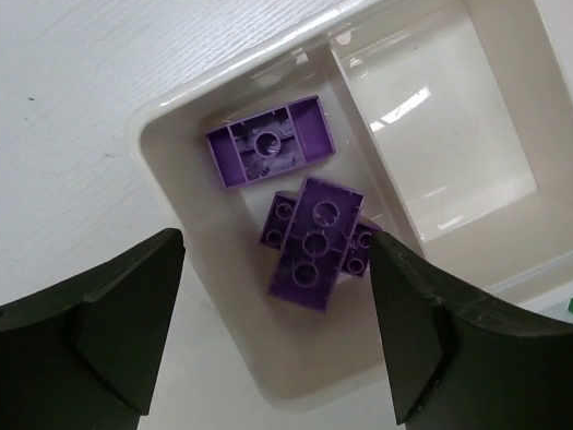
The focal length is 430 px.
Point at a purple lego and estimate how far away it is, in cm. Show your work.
Pixel: (277, 141)
Edges: (216, 162), (326, 124)
Apparent size = sqrt((326 - 216)^2 + (162 - 124)^2) = 116 px
Actual size: about 6.0 cm
Distance from the camera = focal length * actual size / apparent size = 430 * 6.0 / 116 = 22.2 cm
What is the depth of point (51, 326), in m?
0.070
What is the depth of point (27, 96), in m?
0.248
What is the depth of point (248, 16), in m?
0.242
